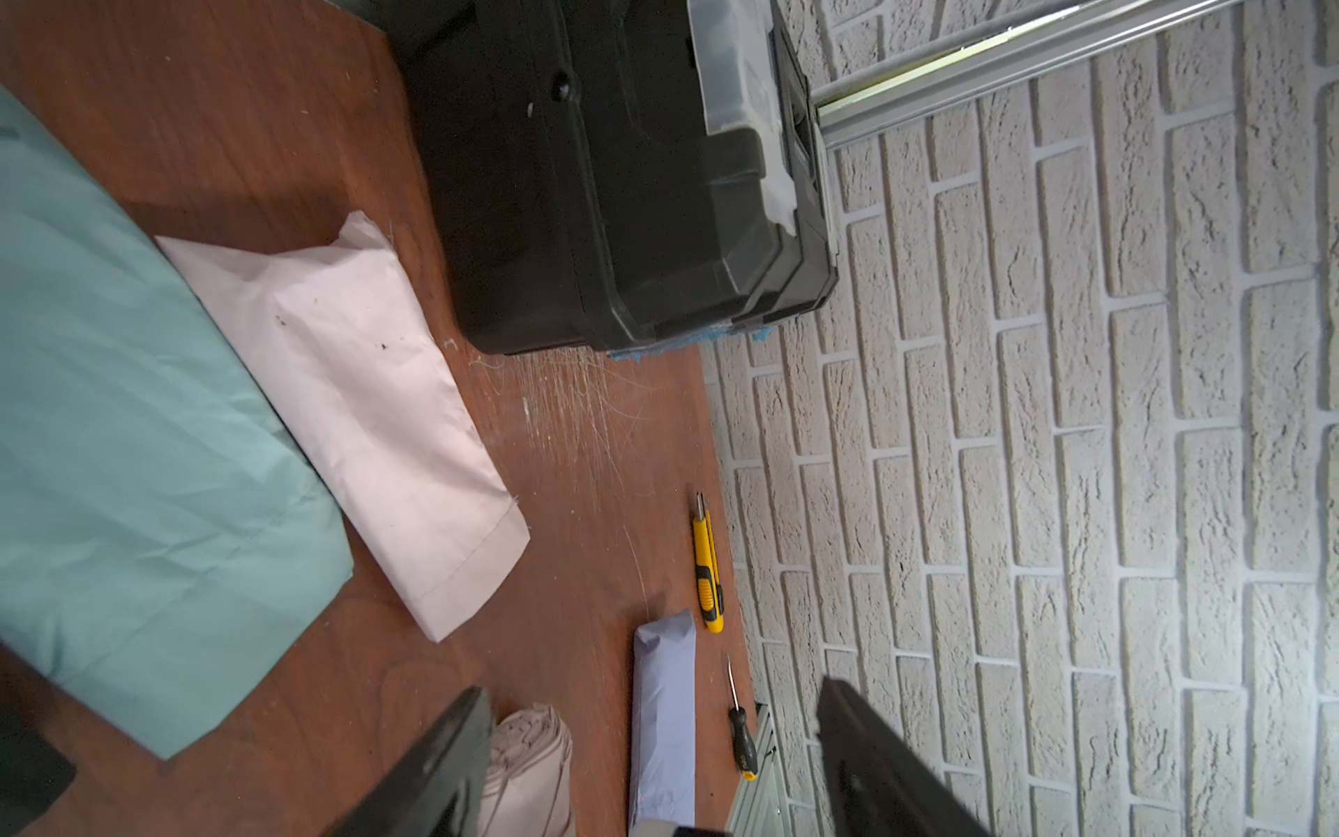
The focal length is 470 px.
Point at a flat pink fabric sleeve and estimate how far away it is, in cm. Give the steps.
Location: (349, 406)
Opposite edges: (296, 440), (435, 345)
Apparent size = √((435 − 296)² + (440 − 345)²) = 168 px
Physical size ≈ 7.2 cm
Distance = focal length × physical size / apparent size = 470 × 7.2 / 168 = 20.1 cm
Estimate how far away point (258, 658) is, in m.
0.164
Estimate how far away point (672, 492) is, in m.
0.503
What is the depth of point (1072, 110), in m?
0.457
